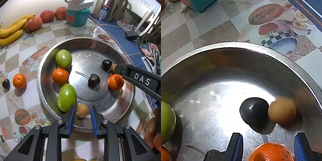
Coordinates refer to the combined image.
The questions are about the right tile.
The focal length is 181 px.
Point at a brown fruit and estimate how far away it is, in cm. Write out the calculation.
Position in the image: (282, 110)
Endpoints: (279, 97), (284, 125)
Size in pixels = sqrt((284 - 279)^2 + (125 - 97)^2) = 28 px
Real size ≈ 2.7 cm
Distance from the camera = focal length * real size / size in pixels = 181 * 2.7 / 28 = 17.5 cm
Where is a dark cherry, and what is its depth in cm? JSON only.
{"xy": [254, 111], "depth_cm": 16.5}
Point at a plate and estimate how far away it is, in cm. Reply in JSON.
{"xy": [221, 66], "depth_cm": 20.2}
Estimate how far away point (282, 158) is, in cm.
13.0
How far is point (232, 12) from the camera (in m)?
0.262
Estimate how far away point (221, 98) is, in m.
0.202
